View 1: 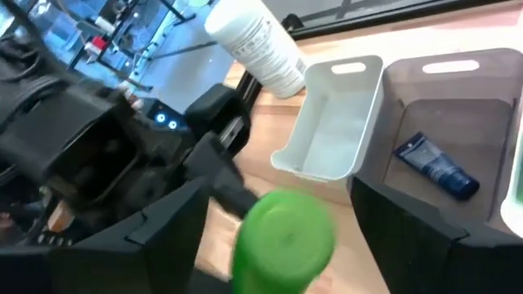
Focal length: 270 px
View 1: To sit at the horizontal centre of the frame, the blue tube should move left.
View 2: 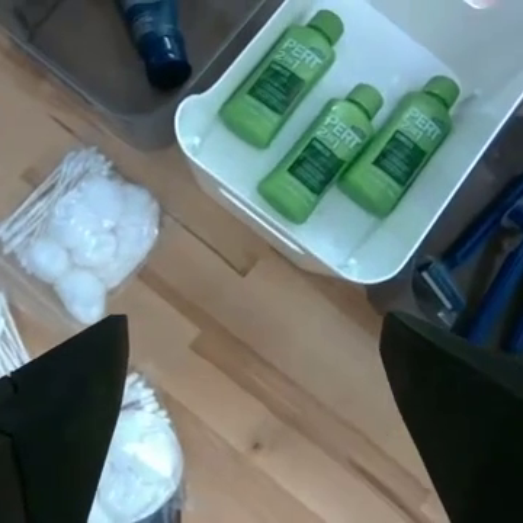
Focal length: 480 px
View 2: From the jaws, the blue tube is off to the left as seen in the photo.
